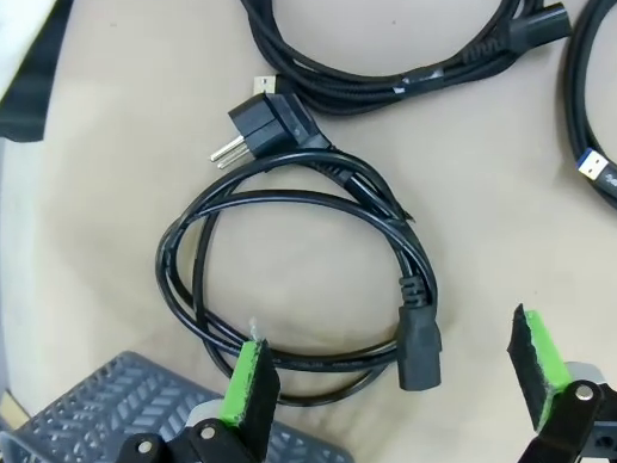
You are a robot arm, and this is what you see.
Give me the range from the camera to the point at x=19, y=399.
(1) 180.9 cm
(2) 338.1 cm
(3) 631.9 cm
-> 1
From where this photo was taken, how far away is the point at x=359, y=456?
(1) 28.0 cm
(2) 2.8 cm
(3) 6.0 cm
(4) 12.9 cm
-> 1
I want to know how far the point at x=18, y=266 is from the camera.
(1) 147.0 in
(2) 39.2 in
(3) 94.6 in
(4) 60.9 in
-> 4
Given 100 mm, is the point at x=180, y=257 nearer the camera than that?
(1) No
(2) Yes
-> 1
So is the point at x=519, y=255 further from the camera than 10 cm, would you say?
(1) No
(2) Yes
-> 2
